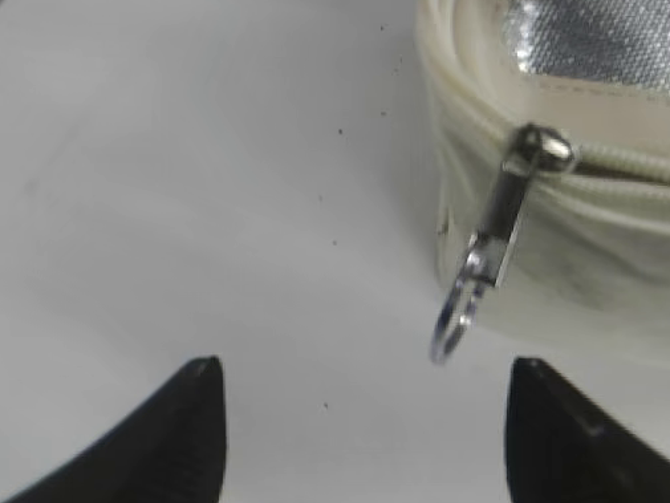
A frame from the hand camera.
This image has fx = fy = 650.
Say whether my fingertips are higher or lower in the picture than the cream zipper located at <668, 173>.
In the picture, the fingertips appear lower than the cream zipper located at <668, 173>.
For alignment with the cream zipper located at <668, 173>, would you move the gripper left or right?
It's right for the cream zipper located at <668, 173>.
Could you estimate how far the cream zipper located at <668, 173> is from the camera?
The depth is 11.5cm.
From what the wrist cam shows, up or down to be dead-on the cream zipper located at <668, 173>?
Go up to aim at the cream zipper located at <668, 173>.
